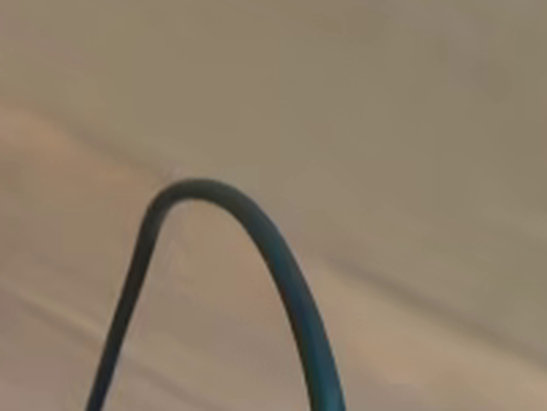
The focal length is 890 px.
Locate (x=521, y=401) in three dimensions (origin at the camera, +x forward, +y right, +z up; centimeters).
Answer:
(60.6, 17.3, -13.6)

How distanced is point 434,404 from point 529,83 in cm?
22.4

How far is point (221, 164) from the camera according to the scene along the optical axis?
2.305ft

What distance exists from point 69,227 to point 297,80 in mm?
205

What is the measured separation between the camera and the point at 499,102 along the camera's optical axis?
1.817ft

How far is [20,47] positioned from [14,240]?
0.184 metres

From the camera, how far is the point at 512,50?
533mm

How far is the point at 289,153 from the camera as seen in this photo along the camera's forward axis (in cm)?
66.2

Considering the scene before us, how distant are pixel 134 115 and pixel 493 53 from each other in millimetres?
312

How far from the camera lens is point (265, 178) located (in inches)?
27.00

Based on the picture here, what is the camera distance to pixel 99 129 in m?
0.754

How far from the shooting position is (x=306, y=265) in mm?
682

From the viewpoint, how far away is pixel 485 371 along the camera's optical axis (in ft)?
2.047

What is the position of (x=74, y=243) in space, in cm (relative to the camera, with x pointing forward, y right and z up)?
(66.6, -14.3, -2.7)

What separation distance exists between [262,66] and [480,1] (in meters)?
0.174

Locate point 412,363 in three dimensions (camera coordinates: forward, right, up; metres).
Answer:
(0.619, 0.099, -0.111)

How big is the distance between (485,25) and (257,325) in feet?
0.849

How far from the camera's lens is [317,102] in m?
0.627
